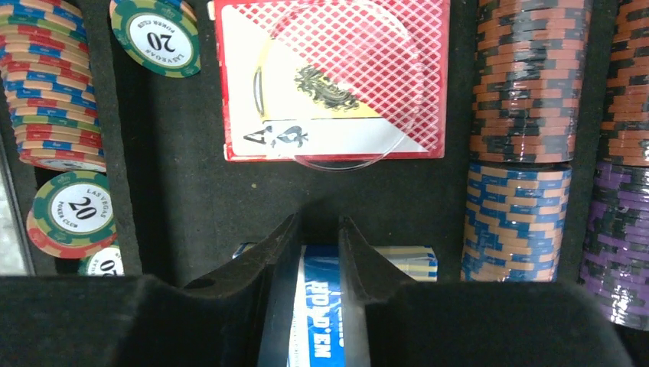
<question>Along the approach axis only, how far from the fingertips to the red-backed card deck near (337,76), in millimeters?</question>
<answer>~29 millimeters</answer>
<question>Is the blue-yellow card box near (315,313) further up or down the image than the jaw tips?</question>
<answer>down</answer>
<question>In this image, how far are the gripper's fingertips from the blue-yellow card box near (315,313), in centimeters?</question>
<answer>~4.1 centimeters</answer>
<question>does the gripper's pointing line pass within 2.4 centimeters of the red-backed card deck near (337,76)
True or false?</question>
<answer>false</answer>
